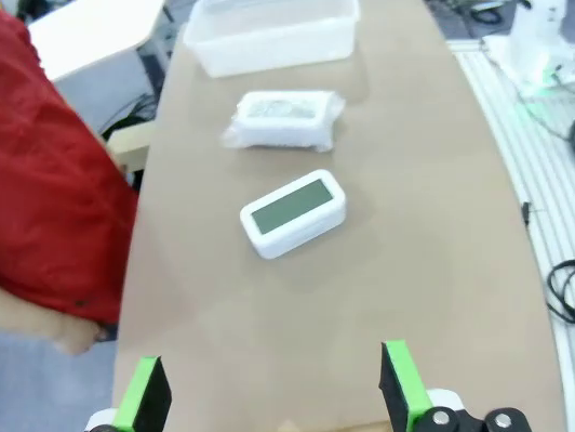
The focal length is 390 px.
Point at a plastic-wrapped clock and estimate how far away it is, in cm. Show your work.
Pixel: (283, 120)
Opposite edges: (231, 117), (334, 121)
Span in the image = √((334 - 231)² + (121 - 117)²) = 103 px
Physical span ≈ 16.2 cm
Depth = focal length · physical span / span in the image = 390 · 16.2 / 103 = 61.3 cm
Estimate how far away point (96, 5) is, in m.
1.109
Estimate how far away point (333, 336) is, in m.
0.477
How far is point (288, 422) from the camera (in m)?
0.440
